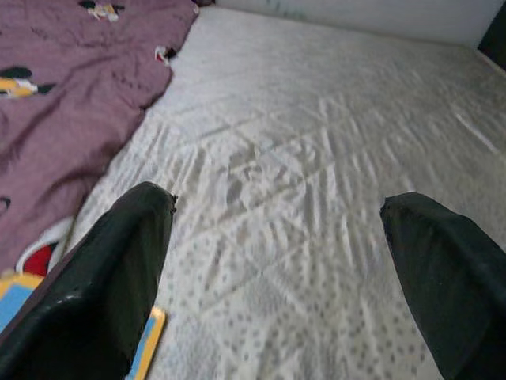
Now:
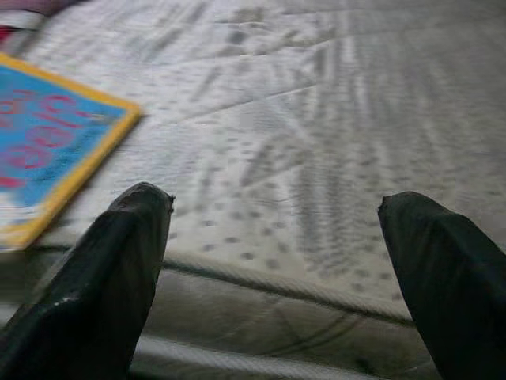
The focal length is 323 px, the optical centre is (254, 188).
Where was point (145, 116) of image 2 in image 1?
[170, 317]
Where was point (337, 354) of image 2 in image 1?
out of view
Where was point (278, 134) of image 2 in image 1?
[280, 313]
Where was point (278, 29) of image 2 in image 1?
[270, 170]
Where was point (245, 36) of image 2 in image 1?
[242, 187]
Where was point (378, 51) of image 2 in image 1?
[359, 177]
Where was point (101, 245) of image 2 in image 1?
on the gripper
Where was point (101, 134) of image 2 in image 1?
[138, 354]
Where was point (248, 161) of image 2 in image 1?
[258, 354]
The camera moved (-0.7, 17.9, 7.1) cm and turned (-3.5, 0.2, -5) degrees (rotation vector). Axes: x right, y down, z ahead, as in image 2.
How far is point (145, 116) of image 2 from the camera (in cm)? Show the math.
Match in image 1: (170, 317)
Lens distortion: small
Corrected for the turn = (170, 317) rotated by (3.5, -0.2, 5) degrees = (161, 287)
Disparity in y = 287 - 116 = 171 px
Pixels from centre = 287 - 188 = 99 px
Depth = (focal length · move down - pixels from centre · move ahead) / disparity = (323 · 17.9 - 99 · 7.1) / 171 = (5781.7 - 702.9) / 171 = 5078.8 / 171 = 29.7 cm
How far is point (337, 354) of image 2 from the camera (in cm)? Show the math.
Match in image 1: out of view, so can't triangulate
Estimated depth ≈ 22.7 cm
